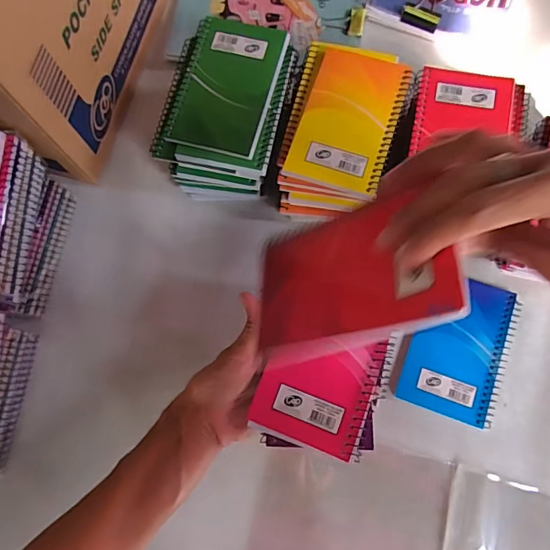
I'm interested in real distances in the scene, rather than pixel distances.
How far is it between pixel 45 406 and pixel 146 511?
18.2cm

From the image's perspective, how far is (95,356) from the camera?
44.0 cm

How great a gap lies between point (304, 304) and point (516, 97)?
0.302 m

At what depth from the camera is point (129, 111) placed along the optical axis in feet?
1.685

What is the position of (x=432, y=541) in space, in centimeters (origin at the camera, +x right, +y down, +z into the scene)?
(13.5, 22.9, 38.7)

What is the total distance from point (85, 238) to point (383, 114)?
321 millimetres

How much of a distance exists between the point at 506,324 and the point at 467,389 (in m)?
0.072

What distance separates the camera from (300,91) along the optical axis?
1.372 feet

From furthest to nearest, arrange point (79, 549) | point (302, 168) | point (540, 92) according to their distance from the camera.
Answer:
point (540, 92)
point (302, 168)
point (79, 549)

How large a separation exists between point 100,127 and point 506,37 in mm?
448

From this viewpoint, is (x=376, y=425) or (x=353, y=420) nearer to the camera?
(x=353, y=420)

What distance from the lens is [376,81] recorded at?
413 mm

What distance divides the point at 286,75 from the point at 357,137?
94 millimetres

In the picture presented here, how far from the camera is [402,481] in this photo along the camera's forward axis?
39.9 cm

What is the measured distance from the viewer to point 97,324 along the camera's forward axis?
1.462 ft

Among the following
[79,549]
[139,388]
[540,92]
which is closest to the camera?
[79,549]

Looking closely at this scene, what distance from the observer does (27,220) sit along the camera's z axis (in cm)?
40.4

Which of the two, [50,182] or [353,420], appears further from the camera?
[50,182]

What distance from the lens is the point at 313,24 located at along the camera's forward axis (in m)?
0.518

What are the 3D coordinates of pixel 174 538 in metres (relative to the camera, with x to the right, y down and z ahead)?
(-0.086, 0.224, 0.385)

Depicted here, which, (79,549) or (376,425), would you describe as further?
(376,425)

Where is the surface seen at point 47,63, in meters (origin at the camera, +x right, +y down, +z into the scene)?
(-0.185, -0.172, 0.368)

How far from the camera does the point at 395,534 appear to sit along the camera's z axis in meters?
0.390
